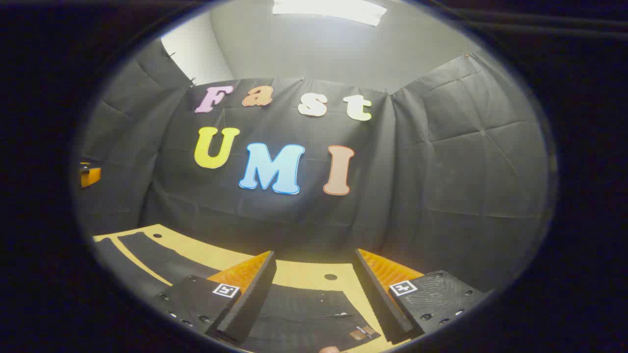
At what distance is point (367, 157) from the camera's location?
88.3 centimetres

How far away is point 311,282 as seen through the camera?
53.6cm

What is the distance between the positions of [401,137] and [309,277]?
97.0 centimetres

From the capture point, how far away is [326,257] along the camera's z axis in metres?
0.846

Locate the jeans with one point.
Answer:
[304, 309]

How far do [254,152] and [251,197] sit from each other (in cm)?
29.3

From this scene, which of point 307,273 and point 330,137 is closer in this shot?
point 307,273

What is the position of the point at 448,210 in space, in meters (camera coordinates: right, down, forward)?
(0.548, 0.085, 0.462)

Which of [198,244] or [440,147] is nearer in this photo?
[440,147]

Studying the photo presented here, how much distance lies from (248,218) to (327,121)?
793mm

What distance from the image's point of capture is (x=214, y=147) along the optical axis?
887 mm

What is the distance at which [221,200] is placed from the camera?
857 millimetres

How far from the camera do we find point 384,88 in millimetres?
931

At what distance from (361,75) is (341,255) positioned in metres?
1.532

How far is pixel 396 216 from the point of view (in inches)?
30.76

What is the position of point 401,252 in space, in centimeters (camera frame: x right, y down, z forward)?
(46.5, 35.1, 67.1)

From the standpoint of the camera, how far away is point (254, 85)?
93.3 cm
